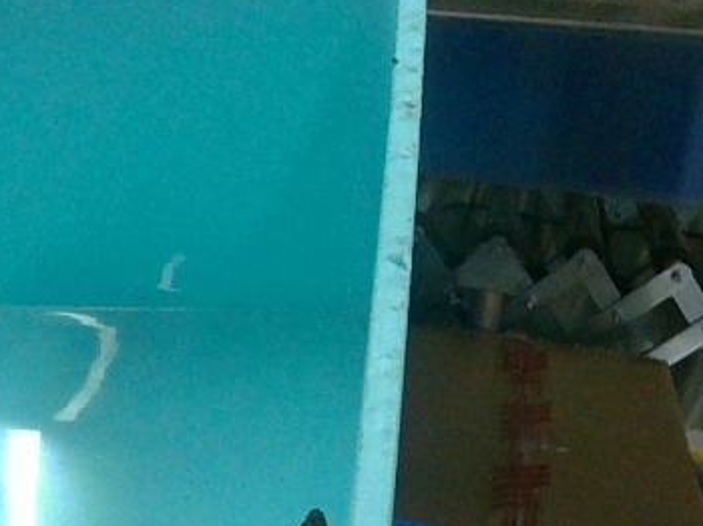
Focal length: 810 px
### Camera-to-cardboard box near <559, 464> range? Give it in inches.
33.6 in.

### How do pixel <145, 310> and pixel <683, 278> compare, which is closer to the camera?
Pixel <145, 310>.

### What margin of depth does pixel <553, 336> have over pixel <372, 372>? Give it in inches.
40.3 in.

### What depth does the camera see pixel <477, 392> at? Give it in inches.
37.9 in.

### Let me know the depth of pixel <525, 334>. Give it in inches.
43.4 in.

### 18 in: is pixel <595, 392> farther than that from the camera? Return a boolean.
True

